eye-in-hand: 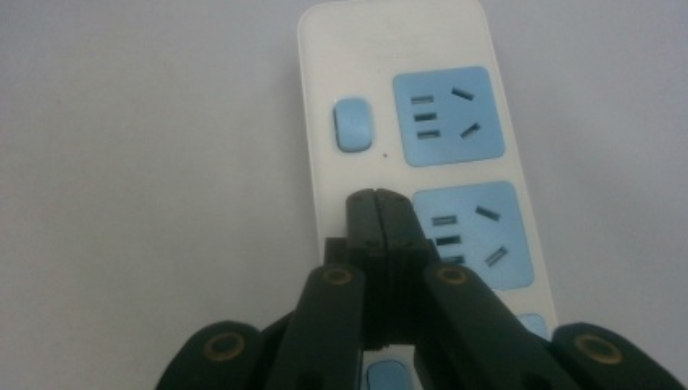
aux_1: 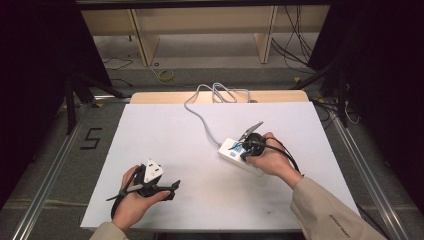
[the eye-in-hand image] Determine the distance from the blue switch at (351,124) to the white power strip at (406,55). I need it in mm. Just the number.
34
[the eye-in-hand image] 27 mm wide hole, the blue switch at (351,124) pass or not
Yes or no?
Yes.
